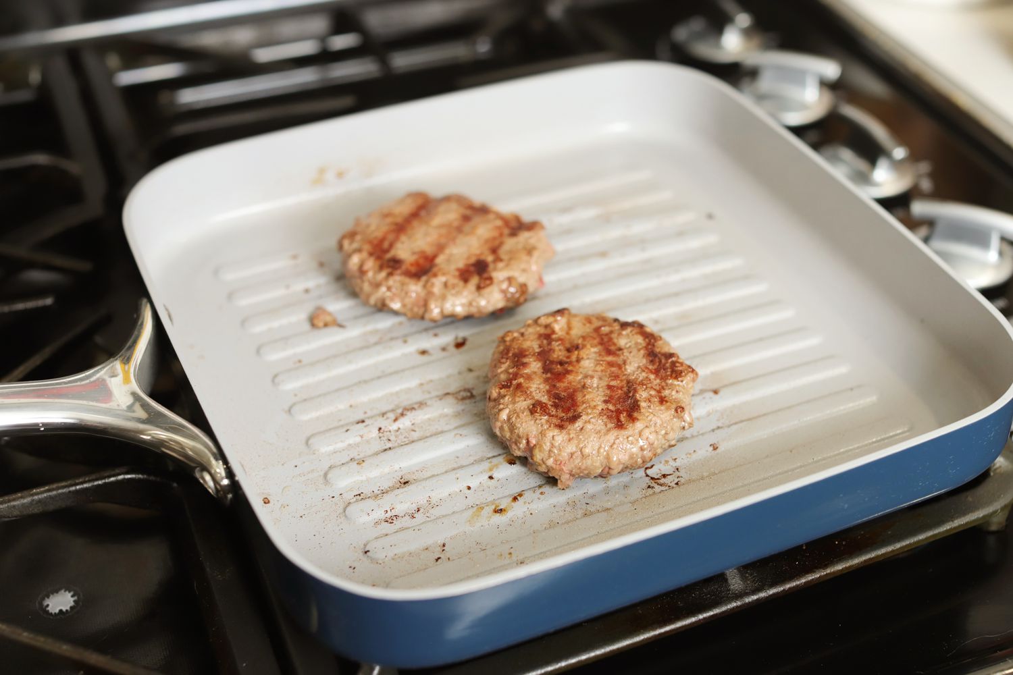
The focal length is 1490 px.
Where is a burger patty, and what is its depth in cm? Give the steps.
Pixel: (443, 257)
Opposite edges: (344, 255), (548, 259)
Span in pixels = sqrt((548 - 344)**2 + (259 - 255)**2) = 204 px
Actual span ~ 8.8 cm
Depth = focal length * actual span / span in pixels = 1490 * 8.8 / 204 = 64.3 cm
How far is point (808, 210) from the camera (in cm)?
67.7
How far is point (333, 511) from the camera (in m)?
0.562
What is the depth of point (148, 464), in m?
0.578
